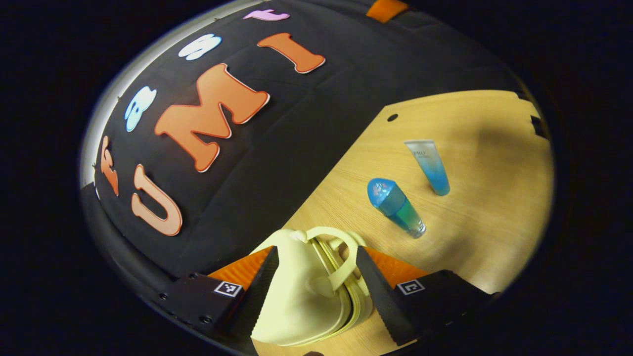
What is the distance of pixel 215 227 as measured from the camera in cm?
55.6

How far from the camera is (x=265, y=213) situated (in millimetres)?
641

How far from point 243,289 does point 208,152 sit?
1.916ft

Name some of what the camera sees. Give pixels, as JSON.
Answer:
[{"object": "wooden table", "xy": [495, 207]}, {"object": "white-to-blue tube", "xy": [429, 165]}, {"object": "blue-capped blue-green bottle", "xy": [395, 206]}, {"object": "small pale yellow suitcase", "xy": [297, 301]}]

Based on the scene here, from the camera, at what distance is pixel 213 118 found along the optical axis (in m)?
0.45

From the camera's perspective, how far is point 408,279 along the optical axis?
7.0 cm

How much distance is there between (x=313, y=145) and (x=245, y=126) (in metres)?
0.29

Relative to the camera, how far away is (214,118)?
448mm

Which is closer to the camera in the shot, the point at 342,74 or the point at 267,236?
the point at 342,74

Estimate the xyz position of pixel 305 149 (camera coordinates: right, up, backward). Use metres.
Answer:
(-0.046, 0.151, -0.639)

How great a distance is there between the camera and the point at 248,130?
0.53 m

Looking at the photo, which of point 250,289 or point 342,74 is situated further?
point 342,74

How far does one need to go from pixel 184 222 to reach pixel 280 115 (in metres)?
0.66

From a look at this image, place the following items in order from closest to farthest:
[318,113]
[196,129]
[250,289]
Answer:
[250,289] < [196,129] < [318,113]

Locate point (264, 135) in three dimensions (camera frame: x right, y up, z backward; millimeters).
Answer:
(-199, 200, -559)

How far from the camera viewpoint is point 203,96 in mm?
391

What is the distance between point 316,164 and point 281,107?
31.1cm

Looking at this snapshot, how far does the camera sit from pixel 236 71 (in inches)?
16.18
